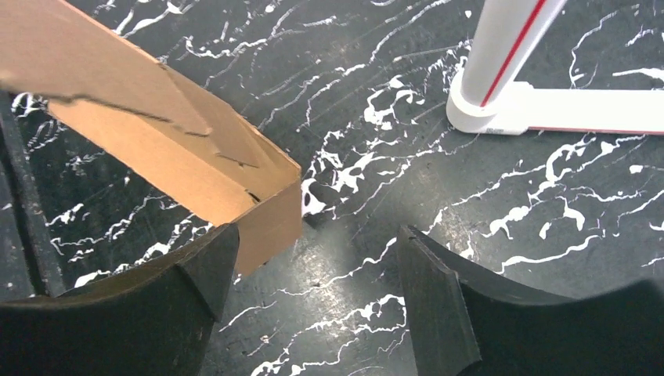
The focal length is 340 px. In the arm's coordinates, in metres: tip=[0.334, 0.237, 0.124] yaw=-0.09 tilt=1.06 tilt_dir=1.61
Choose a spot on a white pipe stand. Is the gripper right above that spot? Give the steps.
White pipe stand: pixel (496, 105)
Going straight down, the gripper lands at: (352, 239)
Gap right in the image ≈ 0.093 m
Gap up in the image ≈ 0.073 m
Image right, in the arm's axes = (cos(yaw), sin(yaw)) = (cos(-0.09), sin(-0.09)) = (0.996, -0.090)
Image up, in the arm's axes = (-sin(yaw), cos(yaw)) = (0.090, 0.996)
Move = gap right * image right + gap up * image up = 0.093 * (0.996, -0.090) + 0.073 * (0.090, 0.996) = (0.099, 0.064) m
New position = tip + move = (0.334, 0.237) + (0.099, 0.064) = (0.433, 0.301) m
Length of the move = sqrt(0.099^2 + 0.064^2) = 0.118 m
Lined up (within 0.02 m)? 0.118 >= 0.02, so no
